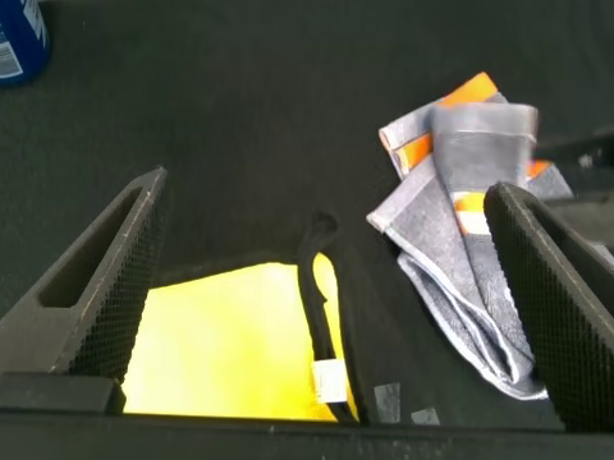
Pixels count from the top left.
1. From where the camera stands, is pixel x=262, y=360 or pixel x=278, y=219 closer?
Pixel x=262, y=360.
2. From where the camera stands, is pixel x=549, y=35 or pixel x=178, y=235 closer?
Pixel x=178, y=235.
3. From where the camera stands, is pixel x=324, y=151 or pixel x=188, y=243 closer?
Pixel x=188, y=243.
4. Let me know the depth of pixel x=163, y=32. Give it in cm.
32 centimetres.
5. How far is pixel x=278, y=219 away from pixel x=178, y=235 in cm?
7 centimetres.
